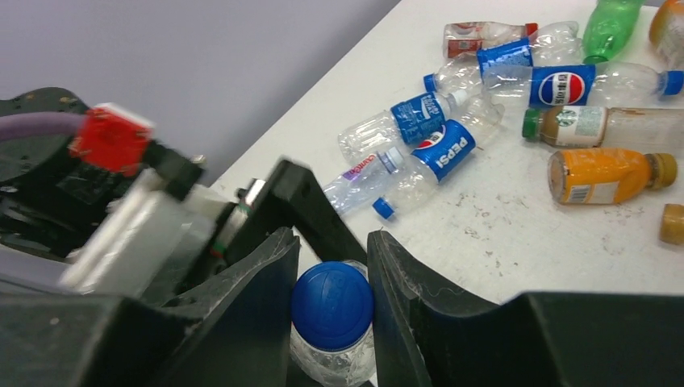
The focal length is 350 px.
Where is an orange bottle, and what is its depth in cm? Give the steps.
Position in the image: (597, 175)
Edges: (613, 148), (613, 202)
Apparent span = 202 - 148 = 54 px
Actual span ~ 6.3 cm
Depth = focal length * actual span / apparent span = 350 * 6.3 / 54 = 40.8 cm
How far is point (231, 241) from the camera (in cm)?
16.6
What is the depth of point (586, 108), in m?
0.44
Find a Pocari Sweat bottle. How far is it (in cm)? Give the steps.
Position in the image: (331, 334)
Edges: (293, 324), (371, 324)
Apparent span = 371 - 293 = 78 px
Actual span ~ 2.4 cm
Depth = focal length * actual span / apparent span = 350 * 2.4 / 78 = 10.8 cm
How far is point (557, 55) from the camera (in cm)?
51.1
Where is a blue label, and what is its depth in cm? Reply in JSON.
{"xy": [561, 82], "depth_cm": 47.1}
